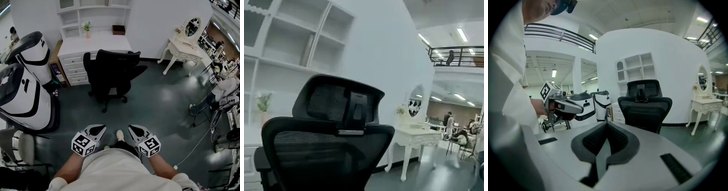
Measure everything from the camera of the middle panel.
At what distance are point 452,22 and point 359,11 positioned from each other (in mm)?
5607

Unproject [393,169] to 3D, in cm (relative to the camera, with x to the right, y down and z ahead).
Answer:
(44.7, 133.0, 229.9)

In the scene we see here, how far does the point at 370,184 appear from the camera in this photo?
173.8 centimetres

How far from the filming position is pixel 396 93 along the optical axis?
2.103m

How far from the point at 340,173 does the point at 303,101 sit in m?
0.323

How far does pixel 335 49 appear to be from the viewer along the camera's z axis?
1586 mm

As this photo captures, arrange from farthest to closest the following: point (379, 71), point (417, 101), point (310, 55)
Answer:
point (417, 101) > point (379, 71) > point (310, 55)

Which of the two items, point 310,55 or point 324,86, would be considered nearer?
point 324,86

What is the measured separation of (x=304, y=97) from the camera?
509 mm

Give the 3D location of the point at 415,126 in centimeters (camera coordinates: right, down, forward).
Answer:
(89.7, 56.3, 235.5)

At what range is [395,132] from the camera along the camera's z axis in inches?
84.44

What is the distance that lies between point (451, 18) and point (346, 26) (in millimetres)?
5810

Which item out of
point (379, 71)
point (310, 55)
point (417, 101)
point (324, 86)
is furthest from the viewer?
point (417, 101)

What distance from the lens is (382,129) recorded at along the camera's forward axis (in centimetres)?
60.9

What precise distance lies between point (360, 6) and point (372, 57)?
0.602m

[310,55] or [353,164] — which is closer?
[353,164]

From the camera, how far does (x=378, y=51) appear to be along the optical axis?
5.928ft

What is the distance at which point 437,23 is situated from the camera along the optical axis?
5730 mm

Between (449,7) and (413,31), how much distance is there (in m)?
4.633

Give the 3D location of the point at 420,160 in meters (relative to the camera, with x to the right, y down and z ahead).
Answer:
(1.195, 1.520, 2.800)

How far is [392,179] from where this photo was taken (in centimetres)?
192.0

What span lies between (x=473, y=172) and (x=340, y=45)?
132.68 inches

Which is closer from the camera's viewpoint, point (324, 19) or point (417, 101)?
point (324, 19)
